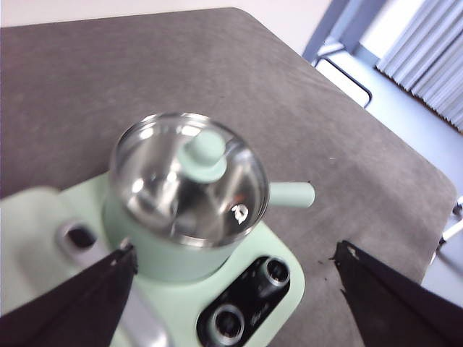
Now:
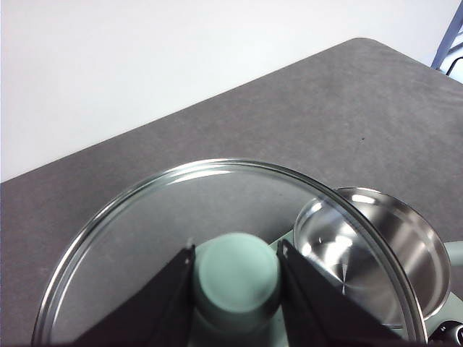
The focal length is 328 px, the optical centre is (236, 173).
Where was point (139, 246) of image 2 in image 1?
out of view
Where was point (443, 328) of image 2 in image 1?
[258, 262]
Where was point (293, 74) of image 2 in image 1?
[163, 23]
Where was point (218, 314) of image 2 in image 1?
moved
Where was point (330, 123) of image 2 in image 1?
[193, 77]
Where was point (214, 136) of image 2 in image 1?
[54, 63]
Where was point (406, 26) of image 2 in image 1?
[281, 12]
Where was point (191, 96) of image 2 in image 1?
[32, 13]
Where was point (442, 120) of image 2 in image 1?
[293, 94]
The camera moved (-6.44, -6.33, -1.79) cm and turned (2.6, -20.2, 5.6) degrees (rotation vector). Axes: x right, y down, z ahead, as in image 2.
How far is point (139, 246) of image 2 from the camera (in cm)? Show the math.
Same point in image 1: out of view, so can't triangulate
Depth by eye: about 15.5 cm
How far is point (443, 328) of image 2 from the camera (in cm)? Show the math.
Same point in image 1: (258, 262)
Lens distortion: small
With the camera's turn undone = (258, 262) rotated by (-2.6, 20.2, -5.6) degrees = (394, 279)
Disparity in x = 394 - 443 = -49 px
Pixels from centre = 394 - 236 = 158 px
Depth = (focal length * move right - pixels from centre * move ahead) / disparity = (328 * (-6.44) - 158 * (-1.79)) / (-49) = (-2112.32 - (-282.82)) / (-49) = -1829.5 / (-49) = 37.3 cm
